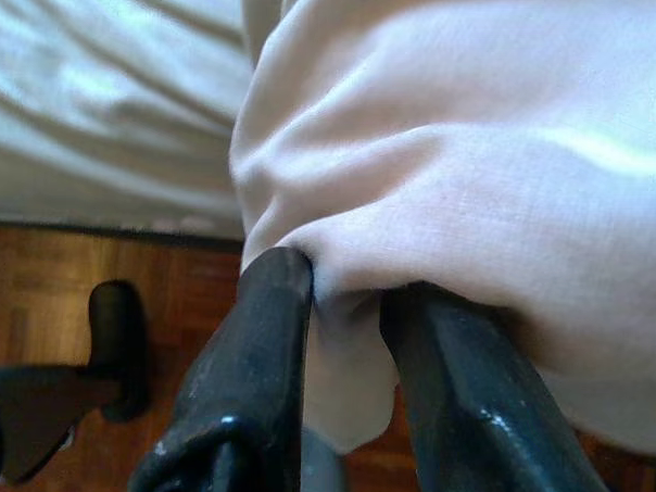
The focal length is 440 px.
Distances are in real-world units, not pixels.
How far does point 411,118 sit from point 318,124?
25mm

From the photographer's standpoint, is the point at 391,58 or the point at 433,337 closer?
the point at 433,337

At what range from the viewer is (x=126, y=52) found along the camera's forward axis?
197mm

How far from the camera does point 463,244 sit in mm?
62

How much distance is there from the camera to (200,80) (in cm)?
19.6

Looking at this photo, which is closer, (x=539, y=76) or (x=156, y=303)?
(x=539, y=76)

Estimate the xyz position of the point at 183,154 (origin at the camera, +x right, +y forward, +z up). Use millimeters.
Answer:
(-73, 219, 46)

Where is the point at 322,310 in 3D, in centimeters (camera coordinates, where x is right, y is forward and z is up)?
(-0.1, 8.4, -1.2)

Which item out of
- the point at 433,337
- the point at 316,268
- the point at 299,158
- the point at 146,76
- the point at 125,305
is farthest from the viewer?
the point at 125,305

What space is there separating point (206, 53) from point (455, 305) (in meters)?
0.18

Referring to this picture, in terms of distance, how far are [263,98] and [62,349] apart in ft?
2.33

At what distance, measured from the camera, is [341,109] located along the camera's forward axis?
9.6 cm

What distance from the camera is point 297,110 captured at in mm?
120

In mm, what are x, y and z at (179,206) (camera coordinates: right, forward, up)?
(-81, 237, 21)

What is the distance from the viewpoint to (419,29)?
83 mm

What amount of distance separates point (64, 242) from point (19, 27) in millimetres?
538

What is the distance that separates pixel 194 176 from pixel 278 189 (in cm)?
13.0

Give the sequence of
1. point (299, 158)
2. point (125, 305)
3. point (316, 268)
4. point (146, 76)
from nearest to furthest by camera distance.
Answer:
point (316, 268) < point (299, 158) < point (146, 76) < point (125, 305)

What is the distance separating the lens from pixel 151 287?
0.67 metres

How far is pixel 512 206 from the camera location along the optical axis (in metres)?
0.06

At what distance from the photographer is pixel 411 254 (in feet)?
0.21

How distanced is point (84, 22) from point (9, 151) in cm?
8.2
